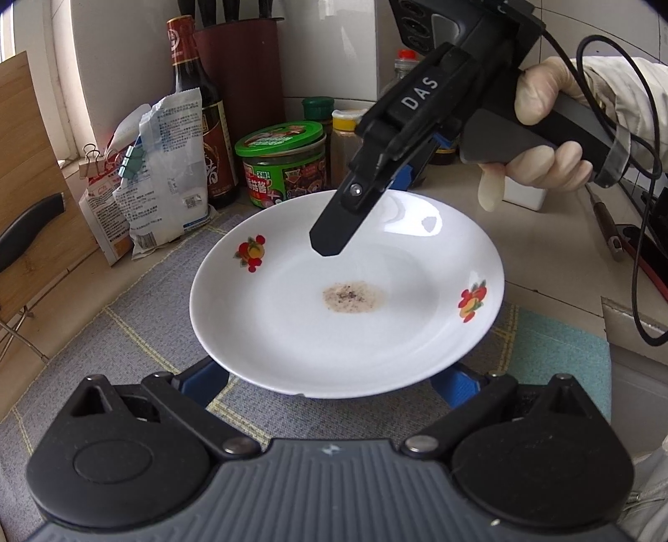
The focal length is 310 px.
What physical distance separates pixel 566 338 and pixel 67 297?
484 mm

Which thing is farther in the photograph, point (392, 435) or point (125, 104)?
point (125, 104)

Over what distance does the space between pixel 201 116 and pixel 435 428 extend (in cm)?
33.1

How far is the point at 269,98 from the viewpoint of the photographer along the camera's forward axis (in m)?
0.350

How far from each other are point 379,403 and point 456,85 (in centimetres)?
16.9

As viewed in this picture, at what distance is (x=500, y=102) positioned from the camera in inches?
5.04

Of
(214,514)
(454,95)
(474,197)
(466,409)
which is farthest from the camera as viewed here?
(474,197)

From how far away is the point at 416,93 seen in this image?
9.6cm

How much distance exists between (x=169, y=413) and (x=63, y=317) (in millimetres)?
283

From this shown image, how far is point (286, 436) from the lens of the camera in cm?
16.0

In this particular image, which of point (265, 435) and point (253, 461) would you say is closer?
point (253, 461)

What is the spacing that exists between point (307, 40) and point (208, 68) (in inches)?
5.33

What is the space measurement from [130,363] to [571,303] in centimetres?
37.2

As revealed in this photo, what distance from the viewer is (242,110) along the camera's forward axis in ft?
1.084

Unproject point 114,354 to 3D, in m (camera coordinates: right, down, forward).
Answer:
(-0.174, 0.060, 0.202)

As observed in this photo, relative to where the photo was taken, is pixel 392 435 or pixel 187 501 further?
pixel 392 435

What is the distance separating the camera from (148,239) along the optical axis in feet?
0.950

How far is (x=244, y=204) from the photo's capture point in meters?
0.362

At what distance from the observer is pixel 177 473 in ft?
0.157

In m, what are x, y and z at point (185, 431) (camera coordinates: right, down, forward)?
(-0.034, 0.036, 0.061)

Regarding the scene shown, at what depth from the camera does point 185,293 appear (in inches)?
9.84

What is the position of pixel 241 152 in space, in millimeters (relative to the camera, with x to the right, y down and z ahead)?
(-93, -135, 299)

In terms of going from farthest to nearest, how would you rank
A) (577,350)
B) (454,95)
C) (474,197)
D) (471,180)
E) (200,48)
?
(471,180)
(474,197)
(200,48)
(577,350)
(454,95)
